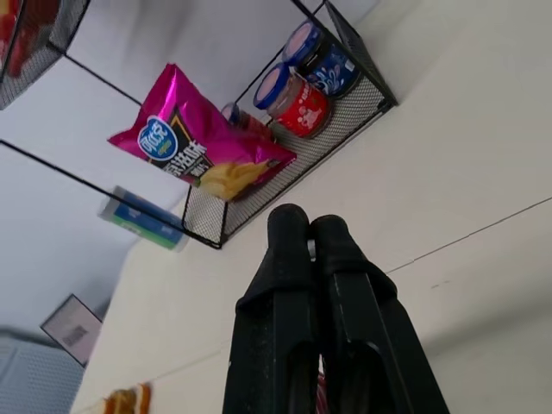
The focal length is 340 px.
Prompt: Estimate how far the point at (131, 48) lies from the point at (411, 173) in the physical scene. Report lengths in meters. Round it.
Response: Roughly 0.47 metres in a straight line.

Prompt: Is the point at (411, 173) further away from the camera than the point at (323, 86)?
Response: no

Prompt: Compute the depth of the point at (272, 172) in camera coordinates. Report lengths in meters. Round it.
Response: I'd say 0.44 metres.

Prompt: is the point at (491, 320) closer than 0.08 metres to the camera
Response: no

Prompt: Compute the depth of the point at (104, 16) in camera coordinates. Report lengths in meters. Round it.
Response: Roughly 0.49 metres.

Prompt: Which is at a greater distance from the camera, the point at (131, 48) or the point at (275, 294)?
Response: The farther one is the point at (131, 48).

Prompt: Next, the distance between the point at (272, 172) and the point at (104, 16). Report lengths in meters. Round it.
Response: I get 0.34 metres.

